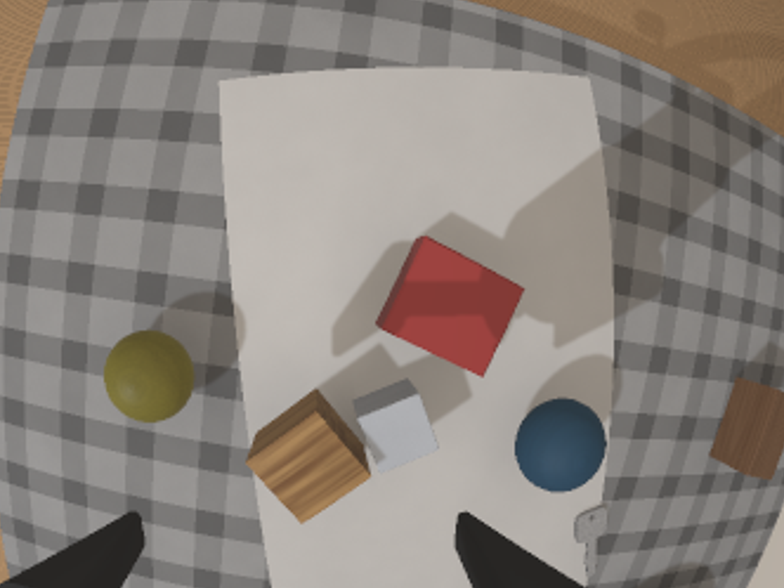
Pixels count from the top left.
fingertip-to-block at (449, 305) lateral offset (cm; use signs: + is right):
6.5
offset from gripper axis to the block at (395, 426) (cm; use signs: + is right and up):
4.1, 1.7
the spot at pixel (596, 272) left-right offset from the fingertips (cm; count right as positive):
15.6
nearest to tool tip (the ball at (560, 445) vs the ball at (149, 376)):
ball at (149, 376)
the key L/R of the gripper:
right
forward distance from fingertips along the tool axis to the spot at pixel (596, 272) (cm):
9.3
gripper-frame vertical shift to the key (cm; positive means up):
-7.4
